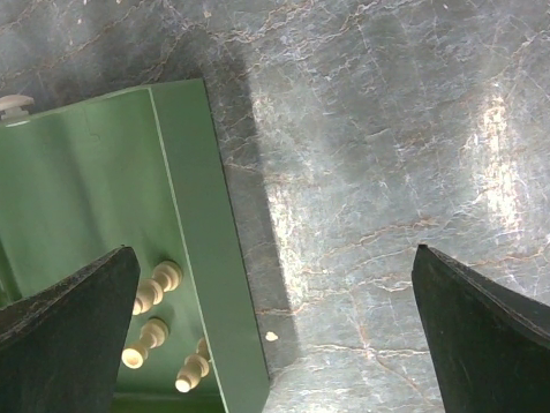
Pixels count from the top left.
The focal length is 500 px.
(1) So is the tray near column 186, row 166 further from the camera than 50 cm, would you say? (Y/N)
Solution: N
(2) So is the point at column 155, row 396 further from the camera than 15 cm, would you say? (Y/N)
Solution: Y
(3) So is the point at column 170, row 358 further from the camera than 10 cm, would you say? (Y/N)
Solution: Y
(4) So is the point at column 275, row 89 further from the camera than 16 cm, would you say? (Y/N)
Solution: Y
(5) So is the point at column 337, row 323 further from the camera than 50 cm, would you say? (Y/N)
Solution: N
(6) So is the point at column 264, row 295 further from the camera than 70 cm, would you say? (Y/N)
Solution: N
